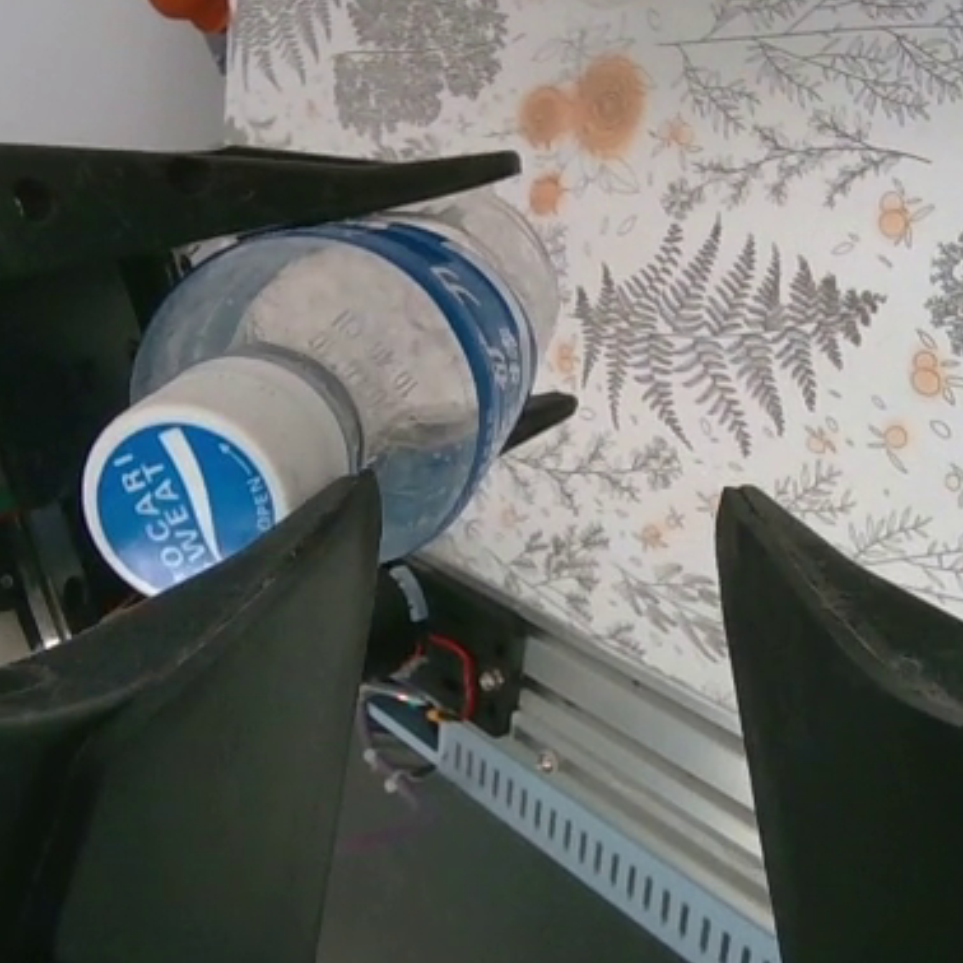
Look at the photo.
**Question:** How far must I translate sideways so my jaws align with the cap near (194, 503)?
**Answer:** 4.5 centimeters to the left

